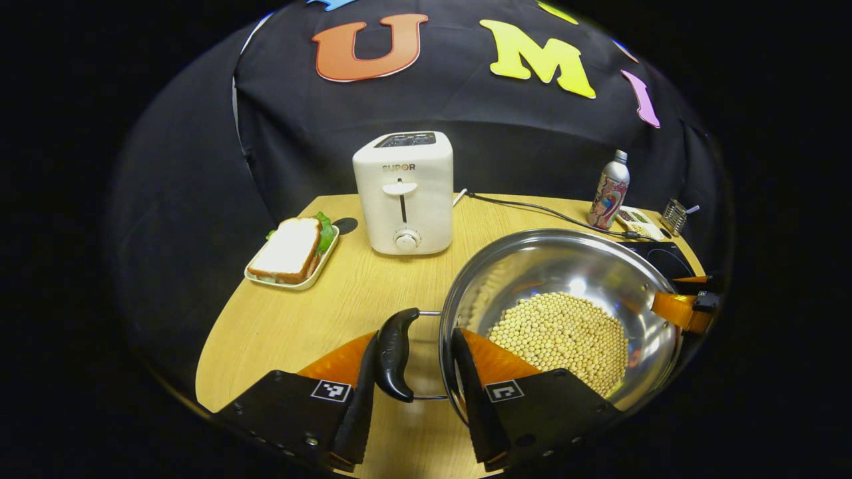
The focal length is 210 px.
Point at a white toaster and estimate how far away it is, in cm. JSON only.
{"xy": [403, 161], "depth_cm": 20.3}
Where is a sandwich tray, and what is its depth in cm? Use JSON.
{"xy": [309, 281], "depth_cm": 23.5}
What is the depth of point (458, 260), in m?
0.28
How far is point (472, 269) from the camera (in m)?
0.18
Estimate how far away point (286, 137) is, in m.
0.41
